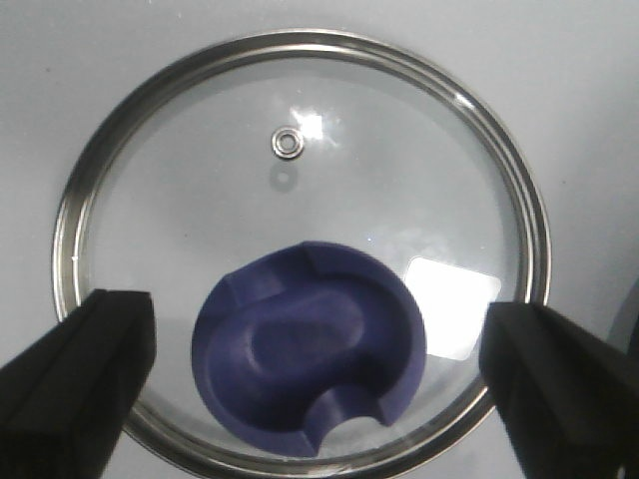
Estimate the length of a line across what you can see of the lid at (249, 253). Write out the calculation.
True size ≈ 17.7 cm
Edge pixels: (54, 253), (548, 253)
Apparent size = 548 − 54 = 494 px
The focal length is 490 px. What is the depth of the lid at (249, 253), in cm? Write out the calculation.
Depth = focal length × true size / apparent size = 490 × 17.7 / 494 = 17.6 cm
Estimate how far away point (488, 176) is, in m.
0.178
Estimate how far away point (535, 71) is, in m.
0.171
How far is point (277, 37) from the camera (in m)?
0.161
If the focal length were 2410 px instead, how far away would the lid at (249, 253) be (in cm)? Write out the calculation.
Depth = focal length × true size / apparent size = 2410 × 17.7 / 494 = 86.4 cm
